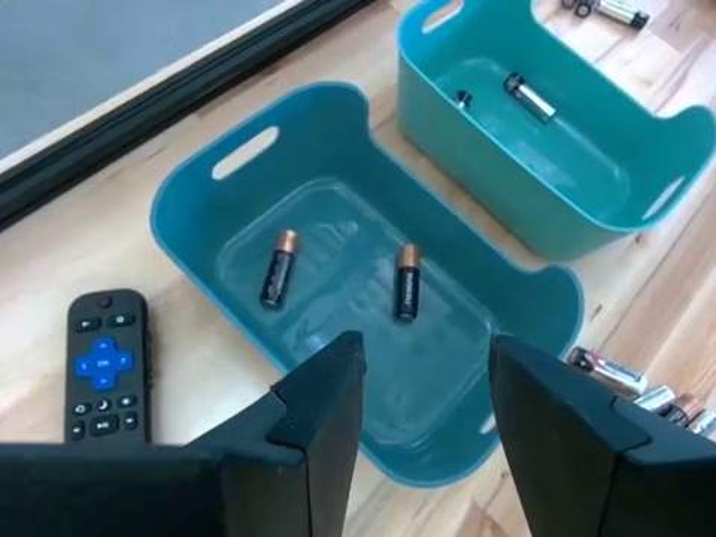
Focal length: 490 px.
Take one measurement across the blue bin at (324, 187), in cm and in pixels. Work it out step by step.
True span: about 13.9 cm
Opposite edges: (279, 366), (441, 200)
Span in the image = sqrt((441 - 279)^2 + (366 - 200)^2) = 232 px
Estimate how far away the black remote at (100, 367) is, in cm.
24.2
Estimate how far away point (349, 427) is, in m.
0.09
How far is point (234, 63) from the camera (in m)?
0.35
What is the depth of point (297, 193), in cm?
32.8
